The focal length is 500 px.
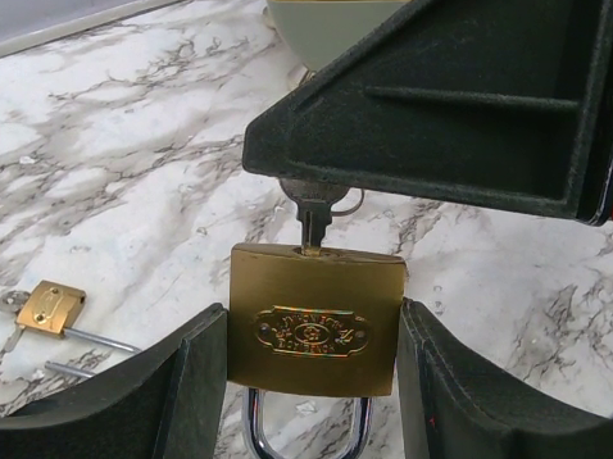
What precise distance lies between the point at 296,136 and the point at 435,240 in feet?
0.836

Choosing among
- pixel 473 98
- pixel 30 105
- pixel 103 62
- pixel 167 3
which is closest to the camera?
pixel 473 98

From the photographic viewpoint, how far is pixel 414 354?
0.111m

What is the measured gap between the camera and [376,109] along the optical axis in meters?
0.124

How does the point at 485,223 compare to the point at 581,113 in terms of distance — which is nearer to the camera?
the point at 581,113

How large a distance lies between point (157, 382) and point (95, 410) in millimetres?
16

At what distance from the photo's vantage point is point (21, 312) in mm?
290

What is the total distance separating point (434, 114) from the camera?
121 millimetres

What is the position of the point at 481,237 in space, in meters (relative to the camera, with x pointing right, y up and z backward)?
(0.130, -0.006, -0.367)

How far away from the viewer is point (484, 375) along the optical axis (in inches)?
3.47

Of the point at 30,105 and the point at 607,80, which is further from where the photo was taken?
the point at 30,105

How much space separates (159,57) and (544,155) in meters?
0.454

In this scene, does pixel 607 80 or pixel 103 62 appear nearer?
pixel 607 80

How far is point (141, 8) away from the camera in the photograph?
56.3cm

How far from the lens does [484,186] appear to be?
12.0 cm

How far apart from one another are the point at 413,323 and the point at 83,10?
1.834 ft

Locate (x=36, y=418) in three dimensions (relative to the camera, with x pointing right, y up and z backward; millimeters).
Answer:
(-36, -25, -68)

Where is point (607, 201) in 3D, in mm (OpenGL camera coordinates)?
(62, 6, -99)

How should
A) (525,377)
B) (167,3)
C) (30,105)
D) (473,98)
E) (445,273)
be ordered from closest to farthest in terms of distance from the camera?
(473,98) < (525,377) < (445,273) < (30,105) < (167,3)

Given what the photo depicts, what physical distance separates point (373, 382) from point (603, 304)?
0.888 feet

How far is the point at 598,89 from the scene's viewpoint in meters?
0.101

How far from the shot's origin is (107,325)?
30.1cm

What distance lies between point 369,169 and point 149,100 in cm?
37.1
